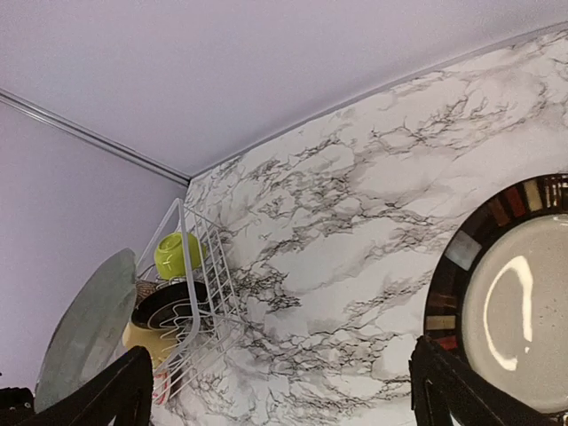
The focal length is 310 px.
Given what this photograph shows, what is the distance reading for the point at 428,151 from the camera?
334 mm

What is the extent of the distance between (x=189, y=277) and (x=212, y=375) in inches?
8.31

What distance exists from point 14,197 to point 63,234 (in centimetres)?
17.8

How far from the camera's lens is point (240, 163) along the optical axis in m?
0.696

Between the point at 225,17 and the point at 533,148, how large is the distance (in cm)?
42.3

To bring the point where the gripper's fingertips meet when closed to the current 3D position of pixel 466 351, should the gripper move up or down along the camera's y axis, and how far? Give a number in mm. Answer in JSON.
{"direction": "down", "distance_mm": 66}

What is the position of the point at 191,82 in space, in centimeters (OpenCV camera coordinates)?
(-16.1, -24.1, 53.0)

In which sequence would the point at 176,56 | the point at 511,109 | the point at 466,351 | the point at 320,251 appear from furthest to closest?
the point at 176,56, the point at 320,251, the point at 511,109, the point at 466,351

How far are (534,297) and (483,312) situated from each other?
0.156 ft

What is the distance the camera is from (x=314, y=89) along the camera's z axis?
49.3cm

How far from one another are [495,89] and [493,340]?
277mm

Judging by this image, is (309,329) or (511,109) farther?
(309,329)

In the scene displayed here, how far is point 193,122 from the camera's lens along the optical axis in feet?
2.170

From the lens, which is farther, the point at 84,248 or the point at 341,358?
the point at 84,248

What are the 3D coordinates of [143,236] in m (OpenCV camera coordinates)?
(-0.401, 0.077, 0.861)

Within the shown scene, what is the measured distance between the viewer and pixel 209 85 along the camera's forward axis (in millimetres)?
532

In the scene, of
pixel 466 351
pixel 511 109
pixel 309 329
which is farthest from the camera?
pixel 309 329

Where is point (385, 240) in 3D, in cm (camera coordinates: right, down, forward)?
(12.7, 3.5, 34.1)

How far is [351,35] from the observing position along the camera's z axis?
0.370m

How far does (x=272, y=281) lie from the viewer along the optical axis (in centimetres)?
46.4

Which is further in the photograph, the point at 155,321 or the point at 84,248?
the point at 84,248

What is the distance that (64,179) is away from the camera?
2.360ft

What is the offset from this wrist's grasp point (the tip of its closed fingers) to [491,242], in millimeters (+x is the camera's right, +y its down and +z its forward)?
(185, -24, 126)

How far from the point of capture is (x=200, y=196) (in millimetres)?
808

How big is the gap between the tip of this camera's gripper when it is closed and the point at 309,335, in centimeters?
30.3

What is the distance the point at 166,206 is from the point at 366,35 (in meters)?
0.776

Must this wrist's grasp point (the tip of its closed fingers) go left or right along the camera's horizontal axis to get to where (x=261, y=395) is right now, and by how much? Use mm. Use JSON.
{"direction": "left", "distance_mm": 23}
